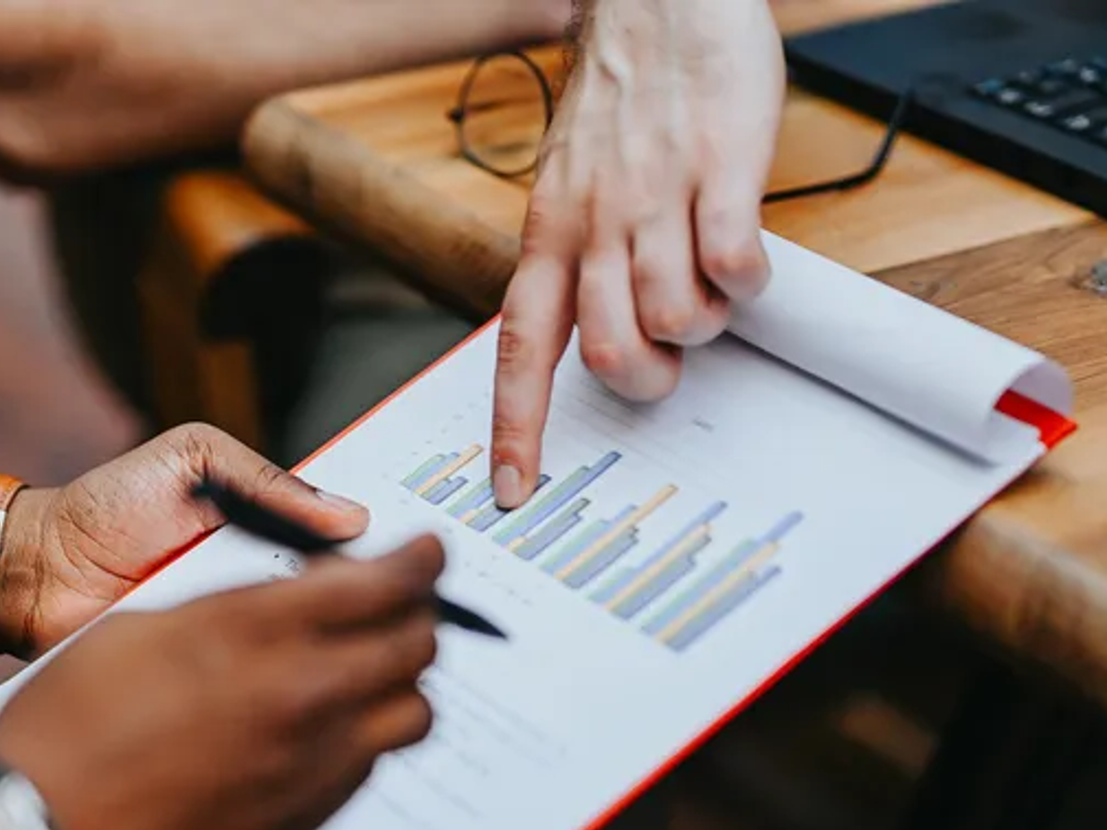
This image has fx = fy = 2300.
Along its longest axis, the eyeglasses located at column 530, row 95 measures 15.9 cm.
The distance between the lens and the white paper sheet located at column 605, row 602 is 63.7 cm.
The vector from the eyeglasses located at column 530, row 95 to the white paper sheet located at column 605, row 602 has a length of 28.2 cm.
